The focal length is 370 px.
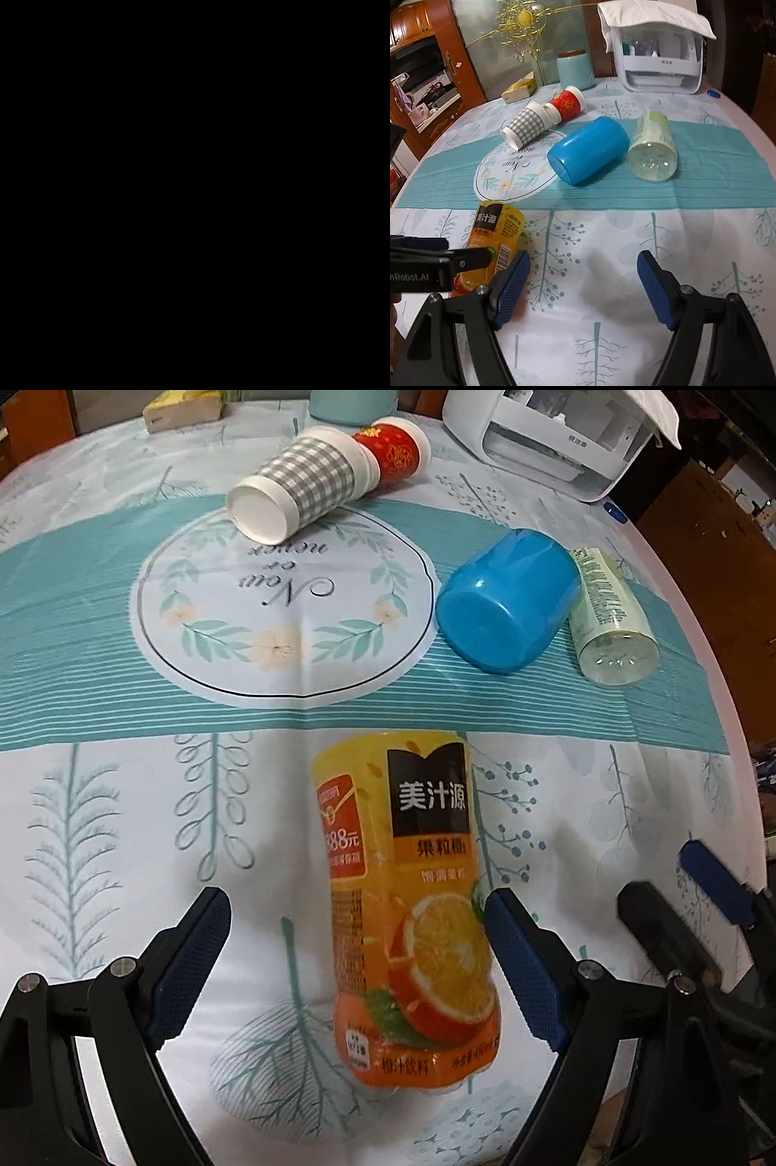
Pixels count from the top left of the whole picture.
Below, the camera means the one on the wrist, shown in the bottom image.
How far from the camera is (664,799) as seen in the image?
0.792ft

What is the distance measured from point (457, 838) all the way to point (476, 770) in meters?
0.09

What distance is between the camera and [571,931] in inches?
7.27

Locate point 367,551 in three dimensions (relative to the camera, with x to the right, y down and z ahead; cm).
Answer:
(-1.1, -16.0, 22.6)

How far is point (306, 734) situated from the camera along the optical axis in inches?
6.95

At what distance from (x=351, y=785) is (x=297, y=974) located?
0.09 meters

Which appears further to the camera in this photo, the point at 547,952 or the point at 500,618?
the point at 500,618

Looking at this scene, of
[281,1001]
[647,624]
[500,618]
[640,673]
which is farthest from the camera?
[640,673]

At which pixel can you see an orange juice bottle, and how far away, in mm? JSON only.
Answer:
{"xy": [408, 903], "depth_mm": 107}

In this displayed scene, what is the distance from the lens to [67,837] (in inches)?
5.05

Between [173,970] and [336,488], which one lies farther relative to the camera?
[336,488]

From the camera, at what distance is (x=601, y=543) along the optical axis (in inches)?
14.14

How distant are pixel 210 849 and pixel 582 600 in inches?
11.26

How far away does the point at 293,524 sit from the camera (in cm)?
18.9

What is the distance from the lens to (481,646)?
7.74 inches

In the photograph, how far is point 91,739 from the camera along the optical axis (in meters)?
0.14

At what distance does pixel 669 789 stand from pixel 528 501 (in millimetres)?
367

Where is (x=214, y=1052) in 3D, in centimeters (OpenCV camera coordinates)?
(-7.6, 12.6, 12.0)
